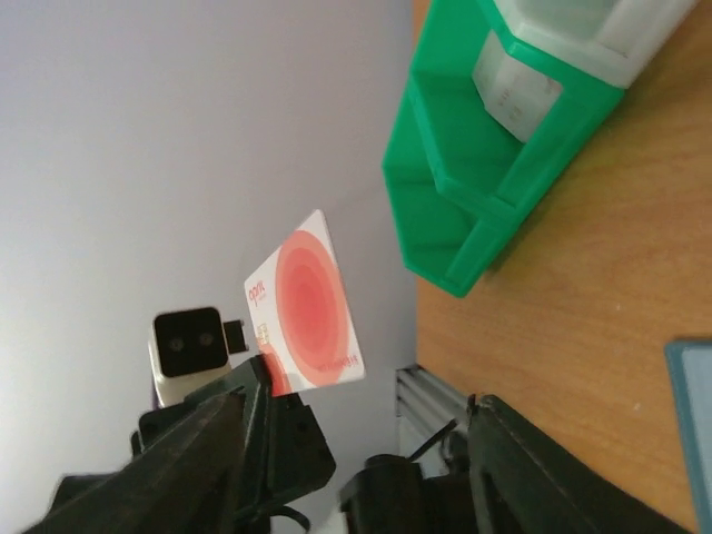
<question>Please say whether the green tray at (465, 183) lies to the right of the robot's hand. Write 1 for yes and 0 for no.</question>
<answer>1</answer>
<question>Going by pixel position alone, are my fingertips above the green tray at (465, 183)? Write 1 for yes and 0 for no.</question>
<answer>0.</answer>
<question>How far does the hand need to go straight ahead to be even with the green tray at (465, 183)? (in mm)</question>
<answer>It's 256 mm.</answer>
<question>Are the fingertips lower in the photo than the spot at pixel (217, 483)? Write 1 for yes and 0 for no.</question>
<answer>0.</answer>
